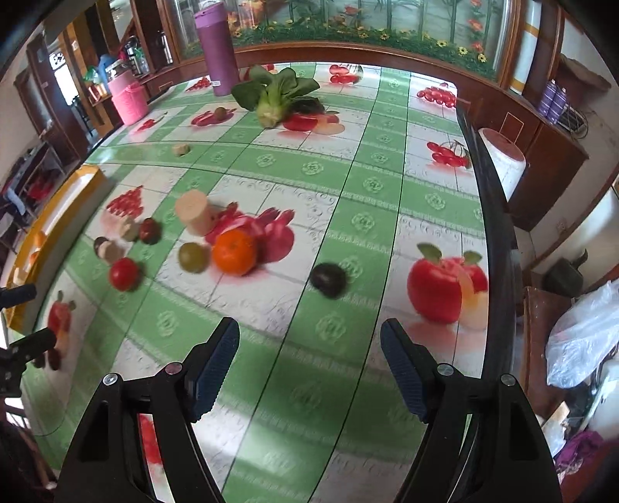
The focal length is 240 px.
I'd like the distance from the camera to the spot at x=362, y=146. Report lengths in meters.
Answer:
I'd estimate 0.264 m.
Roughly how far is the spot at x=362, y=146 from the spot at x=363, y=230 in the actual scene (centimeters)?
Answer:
My estimate is 13.2 cm.
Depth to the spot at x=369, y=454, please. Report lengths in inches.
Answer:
4.5 in, roughly.
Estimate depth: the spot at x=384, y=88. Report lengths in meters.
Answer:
The camera is 0.351 m from the spot at x=384, y=88.
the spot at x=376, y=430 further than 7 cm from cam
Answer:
yes
